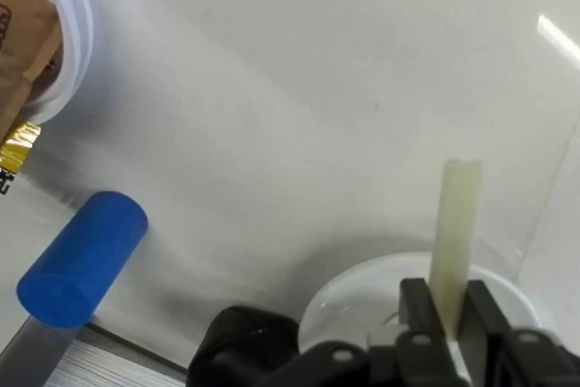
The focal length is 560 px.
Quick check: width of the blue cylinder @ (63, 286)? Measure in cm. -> Just about 2.9 cm.
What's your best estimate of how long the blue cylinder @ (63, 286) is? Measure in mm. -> About 68 mm.
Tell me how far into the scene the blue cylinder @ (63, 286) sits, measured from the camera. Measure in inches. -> The depth is 8.7 in.
